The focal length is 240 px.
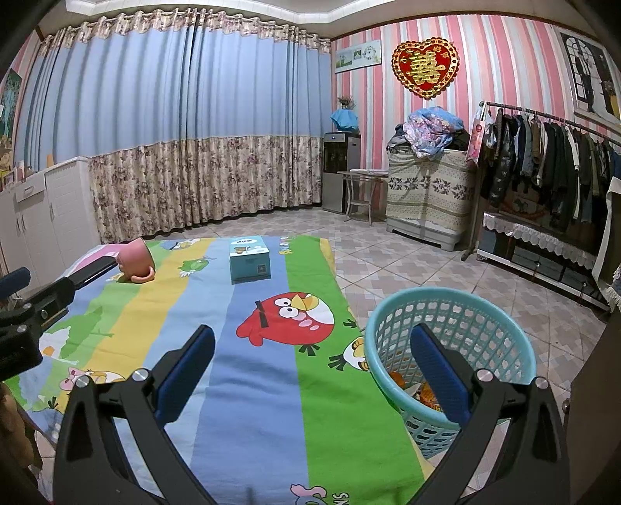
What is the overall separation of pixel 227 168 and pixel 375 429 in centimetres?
265.6

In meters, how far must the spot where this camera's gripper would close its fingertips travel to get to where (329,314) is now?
0.204

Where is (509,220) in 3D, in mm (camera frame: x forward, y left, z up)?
(1396, -1559, 273)

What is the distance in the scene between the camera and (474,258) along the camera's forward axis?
1.700 meters

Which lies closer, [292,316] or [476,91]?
[292,316]

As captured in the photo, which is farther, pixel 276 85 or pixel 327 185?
pixel 327 185

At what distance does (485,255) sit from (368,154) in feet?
6.015

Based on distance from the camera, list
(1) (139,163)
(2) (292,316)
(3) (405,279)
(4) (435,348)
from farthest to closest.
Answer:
(1) (139,163) → (3) (405,279) → (2) (292,316) → (4) (435,348)

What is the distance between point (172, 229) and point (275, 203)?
50.57 inches

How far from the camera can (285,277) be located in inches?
16.69

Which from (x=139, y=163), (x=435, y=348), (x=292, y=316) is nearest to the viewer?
(x=435, y=348)

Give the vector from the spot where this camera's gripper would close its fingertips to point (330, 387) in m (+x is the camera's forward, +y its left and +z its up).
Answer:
(0.079, -0.018, -0.092)

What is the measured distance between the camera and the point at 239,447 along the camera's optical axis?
140 millimetres

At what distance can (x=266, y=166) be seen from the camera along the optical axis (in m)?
2.652

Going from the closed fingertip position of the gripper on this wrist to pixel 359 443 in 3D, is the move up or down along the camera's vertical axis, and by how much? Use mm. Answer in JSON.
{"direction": "down", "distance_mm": 118}

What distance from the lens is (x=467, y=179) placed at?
1.587m

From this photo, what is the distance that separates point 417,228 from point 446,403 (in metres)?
2.161

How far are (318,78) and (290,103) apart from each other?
63.6cm

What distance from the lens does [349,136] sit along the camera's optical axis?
8.535 ft

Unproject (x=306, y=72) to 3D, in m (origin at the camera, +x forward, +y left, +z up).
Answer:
(2.459, 0.060, 2.372)

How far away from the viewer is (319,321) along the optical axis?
314mm

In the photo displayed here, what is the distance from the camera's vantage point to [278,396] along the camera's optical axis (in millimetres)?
197

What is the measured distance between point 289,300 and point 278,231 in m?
1.933

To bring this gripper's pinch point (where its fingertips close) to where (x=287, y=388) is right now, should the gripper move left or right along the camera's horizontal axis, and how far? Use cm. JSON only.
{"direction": "left", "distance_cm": 2.5}

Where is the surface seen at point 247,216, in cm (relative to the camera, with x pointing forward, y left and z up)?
(278.1, 76.3, 46.6)

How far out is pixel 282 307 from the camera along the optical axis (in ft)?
1.114

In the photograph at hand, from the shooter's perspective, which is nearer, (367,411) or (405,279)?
(367,411)
